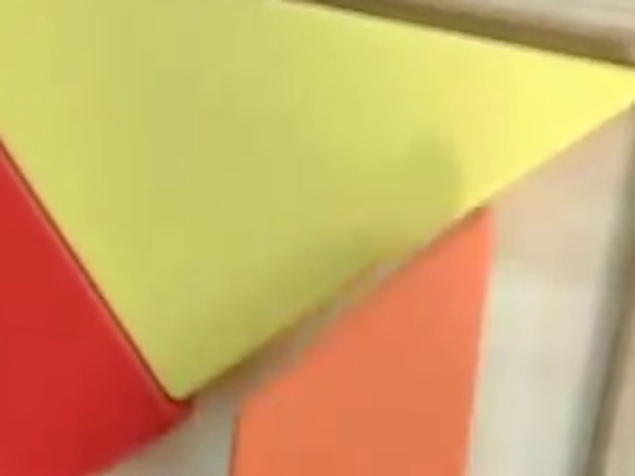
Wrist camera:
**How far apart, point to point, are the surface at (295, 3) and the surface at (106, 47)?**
2 centimeters

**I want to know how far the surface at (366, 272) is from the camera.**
12 centimeters

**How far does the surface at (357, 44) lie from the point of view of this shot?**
12 centimeters

